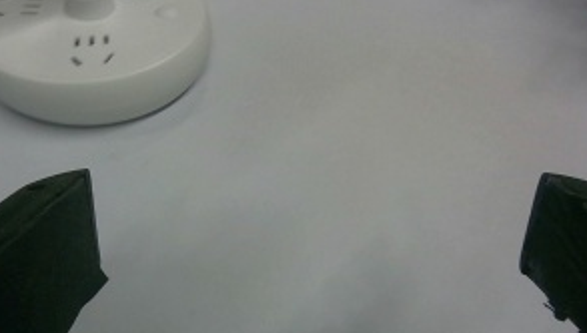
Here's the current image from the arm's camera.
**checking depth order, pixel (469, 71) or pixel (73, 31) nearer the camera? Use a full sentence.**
The nearer to the camera, of pixel (469, 71) and pixel (73, 31), is pixel (73, 31).

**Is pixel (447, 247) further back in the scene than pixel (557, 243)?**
Yes.

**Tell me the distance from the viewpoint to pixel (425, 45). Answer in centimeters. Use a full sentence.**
Pixel (425, 45) lies at roughly 28.3 cm from the camera.

